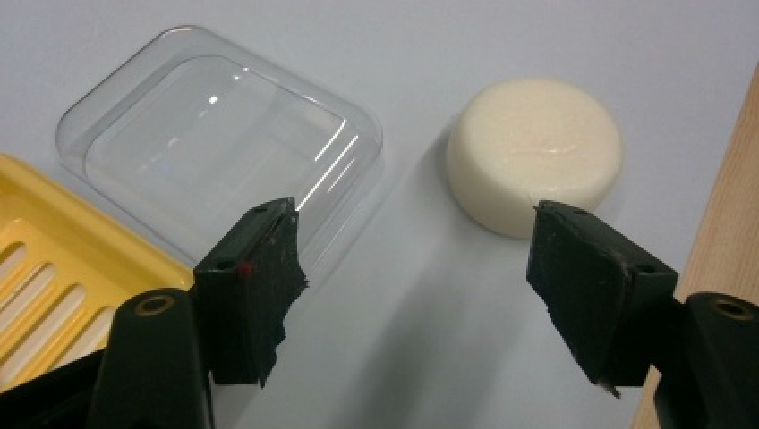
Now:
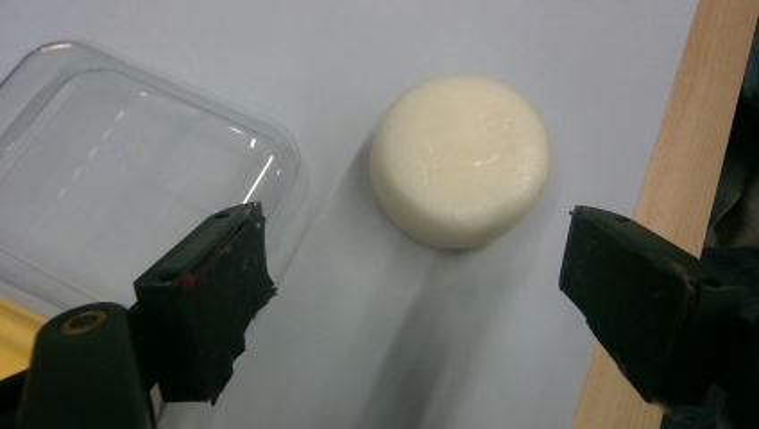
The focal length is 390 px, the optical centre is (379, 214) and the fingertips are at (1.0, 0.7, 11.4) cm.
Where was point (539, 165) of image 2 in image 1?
[612, 158]
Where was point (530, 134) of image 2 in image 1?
[604, 132]
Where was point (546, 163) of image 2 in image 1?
[618, 158]
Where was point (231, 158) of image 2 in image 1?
[317, 138]
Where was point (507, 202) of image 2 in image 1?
[580, 187]
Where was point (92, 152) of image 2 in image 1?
[192, 123]
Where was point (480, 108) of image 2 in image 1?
[559, 104]
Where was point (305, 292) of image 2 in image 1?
[368, 266]
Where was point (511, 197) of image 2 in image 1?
[584, 183]
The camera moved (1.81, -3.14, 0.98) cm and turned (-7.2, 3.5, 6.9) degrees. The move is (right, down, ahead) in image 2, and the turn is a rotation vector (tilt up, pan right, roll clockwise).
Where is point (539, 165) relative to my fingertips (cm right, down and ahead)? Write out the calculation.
Same point in image 1: (612, 158)
Lens distortion: small
With the camera's turn undone = (612, 158) rotated by (7.2, -3.5, -6.9) degrees = (576, 83)
Parallax in y = 83 - 165 = -82 px
Pixels from centre = 83 - 214 = -131 px
Depth = (focal length * move down - pixels from centre * move ahead) / parallax = (390 * (-3.14) - (-131) * 0.98) / (-82) = (-1224.6 - (-128.38)) / (-82) = -1096.22 / (-82) = 13.4 cm
Right of the camera = (x - centre x) * depth / focal length = (539 - 379) * 13.4 / 390 = 5.5 cm
Down from the camera = (y - centre y) * depth / focal length = (165 - 214) * 13.4 / 390 = -1.7 cm
From the fingertips = (right, down, depth) - fingertips = (5.5, -1.7, 13.4) - (1.0, 0.7, 11.4) = (4.5, -2.4, 2.0) cm
Between the fingers? no
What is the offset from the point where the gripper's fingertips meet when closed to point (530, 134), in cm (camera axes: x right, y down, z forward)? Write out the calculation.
Same point in image 1: (604, 132)
Lens distortion: small
With the camera's turn undone = (604, 132) rotated by (7.2, -3.5, -6.9) degrees = (567, 57)
Parallax in y = 57 - 134 = -77 px
Pixels from centre = 57 - 214 = -157 px
Depth = (focal length * move down - pixels from centre * move ahead) / parallax = (390 * (-3.14) - (-157) * 0.98) / (-77) = (-1224.6 - (-153.86)) / (-77) = -1070.74 / (-77) = 13.9 cm
Right of the camera = (x - centre x) * depth / focal length = (530 - 379) * 13.9 / 390 = 5.4 cm
Down from the camera = (y - centre y) * depth / focal length = (134 - 214) * 13.9 / 390 = -2.9 cm
From the fingertips = (right, down, depth) - fingertips = (5.4, -2.9, 13.9) - (1.0, 0.7, 11.4) = (4.4, -3.6, 2.5) cm
Between the fingers? no
